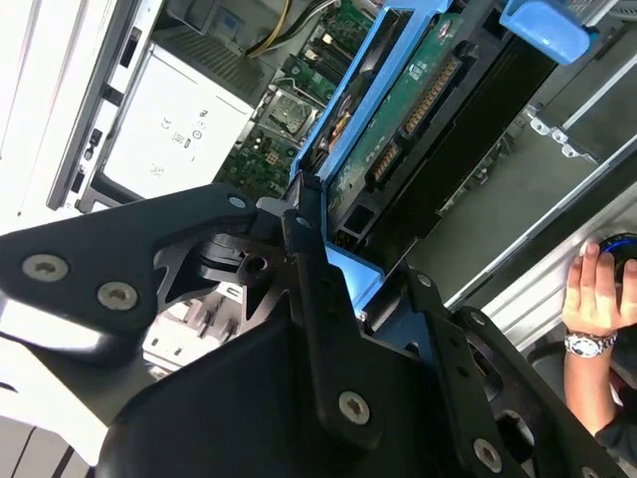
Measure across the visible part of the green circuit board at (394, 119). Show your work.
Real span: about 6.6 cm
Edge pixels: (338, 207), (459, 18)
Apparent span = sqrt((459 - 338)^2 + (207 - 18)^2) = 224 px
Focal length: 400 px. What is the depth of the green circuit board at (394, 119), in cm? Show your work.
Distance = focal length * real span / apparent span = 400 * 6.6 / 224 = 11.8 cm
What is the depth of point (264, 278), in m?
0.109
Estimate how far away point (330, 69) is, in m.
0.391
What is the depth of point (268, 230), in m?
0.115
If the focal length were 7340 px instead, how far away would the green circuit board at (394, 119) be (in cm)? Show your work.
Distance = focal length * real span / apparent span = 7340 * 6.6 / 224 = 216.3 cm
